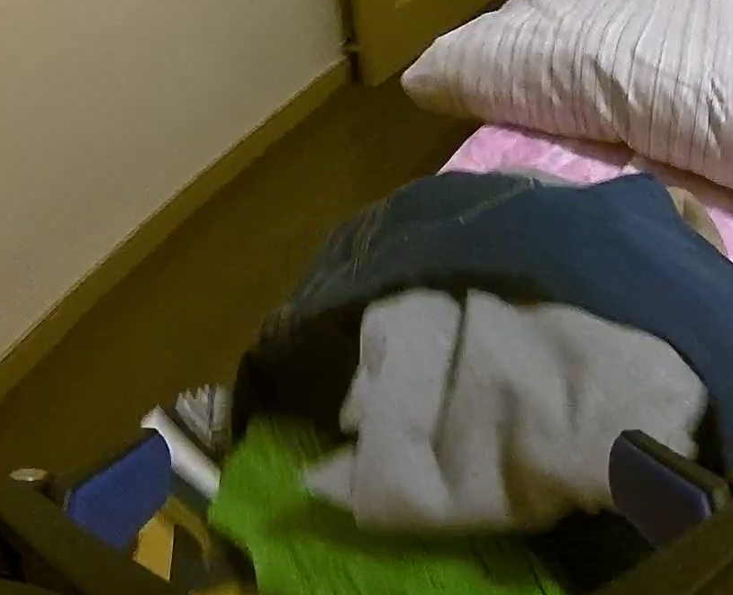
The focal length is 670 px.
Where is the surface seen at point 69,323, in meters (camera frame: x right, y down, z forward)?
(-0.635, 0.057, 1.342)

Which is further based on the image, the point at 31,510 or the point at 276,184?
the point at 276,184

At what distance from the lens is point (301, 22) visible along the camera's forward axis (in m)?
1.606

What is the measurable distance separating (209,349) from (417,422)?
3.230 ft

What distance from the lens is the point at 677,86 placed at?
0.650m

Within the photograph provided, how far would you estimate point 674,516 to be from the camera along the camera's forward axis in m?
0.102

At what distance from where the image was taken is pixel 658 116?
667 mm

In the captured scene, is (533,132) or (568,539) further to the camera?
(533,132)

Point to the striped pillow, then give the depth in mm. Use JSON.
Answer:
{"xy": [680, 81], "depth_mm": 649}

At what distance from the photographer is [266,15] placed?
151.0 cm

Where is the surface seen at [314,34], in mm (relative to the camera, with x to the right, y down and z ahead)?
(-140, -684, 1660)

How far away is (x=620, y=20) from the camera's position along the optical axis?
72.4 centimetres

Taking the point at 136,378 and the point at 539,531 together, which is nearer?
the point at 539,531

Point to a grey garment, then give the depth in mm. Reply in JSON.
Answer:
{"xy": [500, 395], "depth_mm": 344}

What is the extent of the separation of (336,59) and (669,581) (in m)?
1.847

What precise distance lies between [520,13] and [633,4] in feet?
0.508

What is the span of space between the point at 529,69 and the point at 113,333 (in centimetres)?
99.3

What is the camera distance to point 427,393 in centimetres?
36.1

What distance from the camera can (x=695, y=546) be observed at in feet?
0.244
